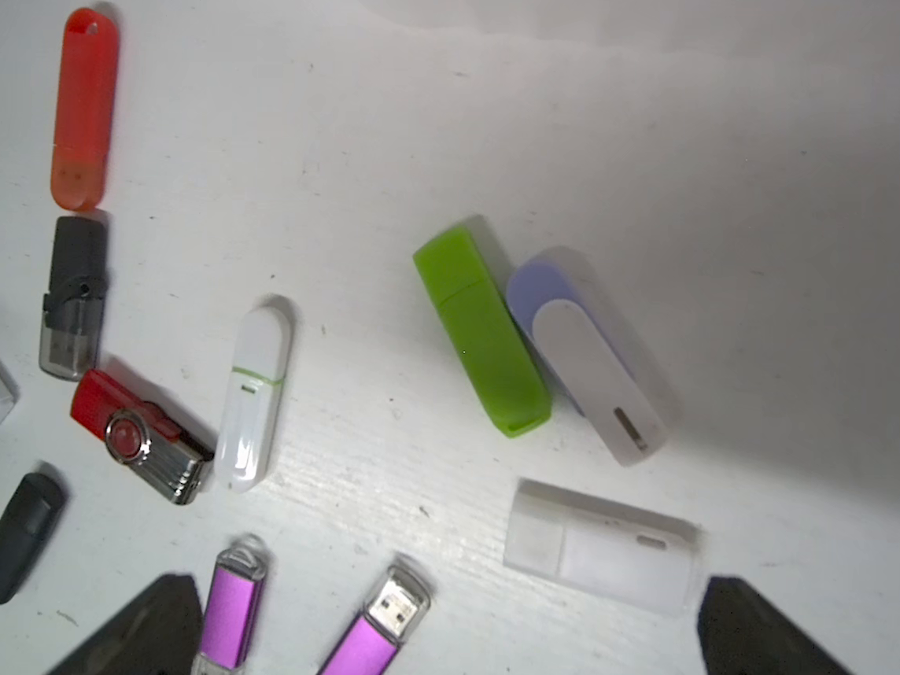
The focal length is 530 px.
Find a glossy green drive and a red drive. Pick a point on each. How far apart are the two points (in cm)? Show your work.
Glossy green drive: at (457, 278), depth ≈ 15.1 cm
Red drive: at (147, 442), depth ≈ 17.6 cm
Difference across the image ≈ 11.3 cm
Depth difference = 17.6 - 15.1 = 2.5 cm
Total distance = sqrt(difference across the image^2 + depth difference^2) = sqrt(11.3^2 + 2.5^2) = 11.6 cm
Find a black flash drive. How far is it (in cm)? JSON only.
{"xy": [27, 521], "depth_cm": 19.3}
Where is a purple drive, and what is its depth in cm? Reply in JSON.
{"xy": [399, 603], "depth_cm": 16.4}
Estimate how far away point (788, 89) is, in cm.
13.6
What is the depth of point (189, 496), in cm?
17.9
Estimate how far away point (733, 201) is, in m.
0.14
